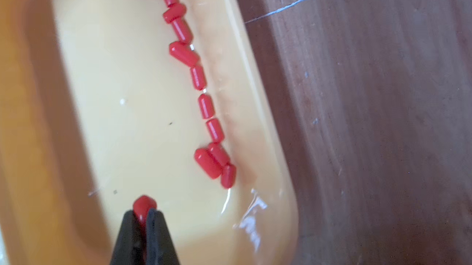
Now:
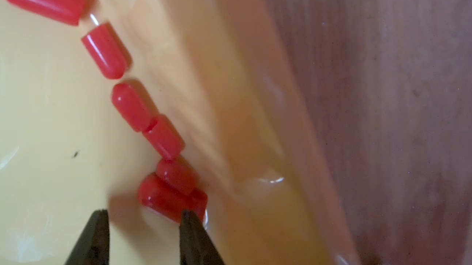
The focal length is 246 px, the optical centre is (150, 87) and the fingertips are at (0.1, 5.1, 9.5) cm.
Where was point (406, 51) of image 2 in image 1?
[403, 88]
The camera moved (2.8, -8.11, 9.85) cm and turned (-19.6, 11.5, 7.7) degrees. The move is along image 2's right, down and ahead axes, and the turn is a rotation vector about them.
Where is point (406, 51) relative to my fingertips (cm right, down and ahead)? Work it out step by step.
Match in image 1: (403, 88)
Lens distortion: small
With the camera's turn undone = (403, 88) rotated by (19.6, -11.5, -7.7) degrees = (325, -21)
Disparity in x = 325 - 406 = -81 px
Pixels from centre = 325 - 150 = 175 px
Depth = (focal length * move right - pixels from centre * move ahead) / disparity = (246 * 2.8 - 175 * 9.85) / (-81) = (688.8 - 1723.75) / (-81) = -1034.95 / (-81) = 12.8 cm
Right of the camera ≈ 13.4 cm
Down from the camera ≈ -1.7 cm
From the fingertips = (right, down, depth) - fingertips = (13.4, -1.7, 12.8) - (0.1, 5.1, 9.5) = (13.3, -6.8, 3.3) cm
Would closing now pinch that exact spot? no
